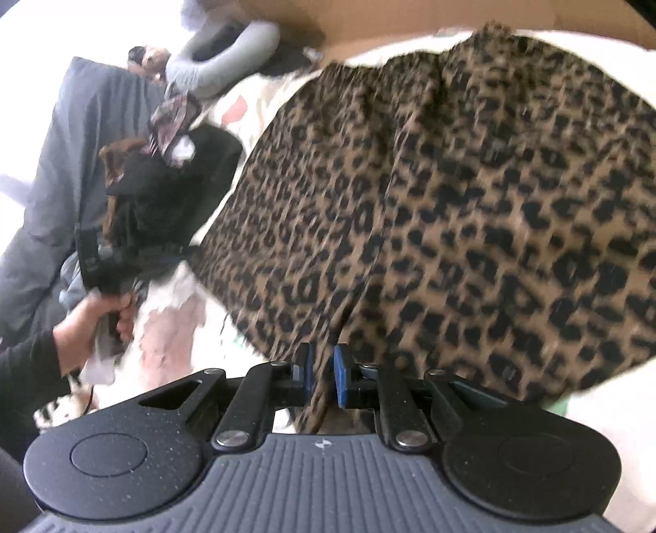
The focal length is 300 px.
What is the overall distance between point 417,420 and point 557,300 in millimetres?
139

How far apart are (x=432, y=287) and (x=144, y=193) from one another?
1.591ft

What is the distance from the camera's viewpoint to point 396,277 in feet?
0.68

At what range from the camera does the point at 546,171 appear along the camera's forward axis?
149 mm

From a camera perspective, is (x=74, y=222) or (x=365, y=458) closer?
(x=365, y=458)

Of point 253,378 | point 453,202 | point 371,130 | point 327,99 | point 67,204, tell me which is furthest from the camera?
point 67,204

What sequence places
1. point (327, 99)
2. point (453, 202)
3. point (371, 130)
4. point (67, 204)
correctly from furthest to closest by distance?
point (67, 204) > point (327, 99) > point (371, 130) > point (453, 202)

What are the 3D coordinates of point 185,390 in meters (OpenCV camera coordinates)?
(-0.038, 0.032, 0.073)

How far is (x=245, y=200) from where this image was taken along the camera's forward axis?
0.40m

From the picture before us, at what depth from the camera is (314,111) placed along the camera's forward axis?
0.33 meters

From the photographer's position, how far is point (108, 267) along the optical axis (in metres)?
0.32

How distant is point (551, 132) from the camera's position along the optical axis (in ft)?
0.53

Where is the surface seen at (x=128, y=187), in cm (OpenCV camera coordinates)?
(-35.7, -16.2, 45.5)

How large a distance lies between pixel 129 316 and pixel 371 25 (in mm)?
637

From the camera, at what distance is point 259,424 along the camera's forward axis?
0.06 meters

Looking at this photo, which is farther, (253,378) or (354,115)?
(354,115)

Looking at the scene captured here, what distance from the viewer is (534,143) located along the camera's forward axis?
0.540ft

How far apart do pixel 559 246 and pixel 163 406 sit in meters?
0.20

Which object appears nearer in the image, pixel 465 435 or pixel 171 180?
pixel 465 435

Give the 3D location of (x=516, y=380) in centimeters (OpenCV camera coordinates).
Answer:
(11.3, 6.1, 14.3)

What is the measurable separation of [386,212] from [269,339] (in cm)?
15.7

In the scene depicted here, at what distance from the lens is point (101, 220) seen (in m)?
0.60

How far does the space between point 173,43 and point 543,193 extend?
0.91m
